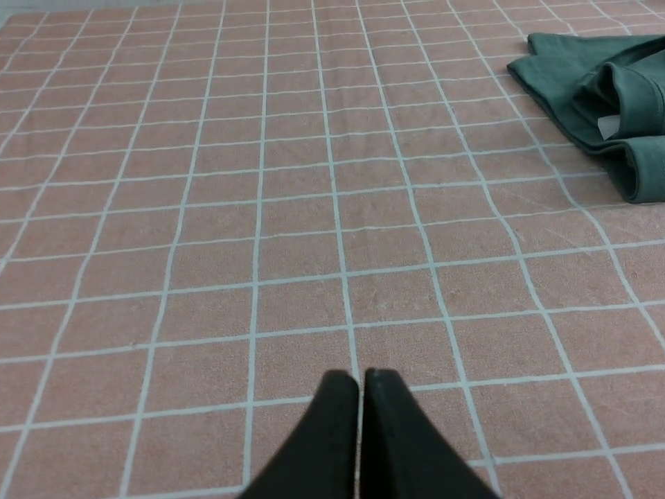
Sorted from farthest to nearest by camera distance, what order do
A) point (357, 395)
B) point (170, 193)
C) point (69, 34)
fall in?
point (69, 34) > point (170, 193) > point (357, 395)

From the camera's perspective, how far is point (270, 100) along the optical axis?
1.670 feet

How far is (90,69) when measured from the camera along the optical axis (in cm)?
57.3

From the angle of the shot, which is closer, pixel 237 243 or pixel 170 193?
pixel 237 243

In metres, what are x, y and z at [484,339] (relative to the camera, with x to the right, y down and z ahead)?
(0.073, 0.043, 0.298)

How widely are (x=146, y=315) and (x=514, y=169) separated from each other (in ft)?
0.816

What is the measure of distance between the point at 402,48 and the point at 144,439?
1.427ft

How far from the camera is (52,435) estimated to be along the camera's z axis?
271mm

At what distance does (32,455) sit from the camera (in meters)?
0.264

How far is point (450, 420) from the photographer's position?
26.4 cm

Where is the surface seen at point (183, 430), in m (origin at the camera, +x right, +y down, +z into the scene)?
(-0.064, 0.078, 0.269)

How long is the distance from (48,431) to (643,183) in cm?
33.6

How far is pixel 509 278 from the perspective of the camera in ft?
1.082

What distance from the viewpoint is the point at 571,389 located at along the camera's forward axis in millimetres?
273

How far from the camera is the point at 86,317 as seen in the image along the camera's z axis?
32.6 centimetres

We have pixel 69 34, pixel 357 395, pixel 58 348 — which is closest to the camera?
pixel 357 395

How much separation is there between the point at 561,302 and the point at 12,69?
1.710 ft

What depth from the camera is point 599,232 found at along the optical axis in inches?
13.98

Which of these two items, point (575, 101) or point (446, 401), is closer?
point (446, 401)

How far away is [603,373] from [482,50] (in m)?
0.369

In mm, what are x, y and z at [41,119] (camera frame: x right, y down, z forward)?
(-228, -102, 501)

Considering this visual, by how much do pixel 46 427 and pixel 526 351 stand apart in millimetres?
217

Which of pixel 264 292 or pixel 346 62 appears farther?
pixel 346 62
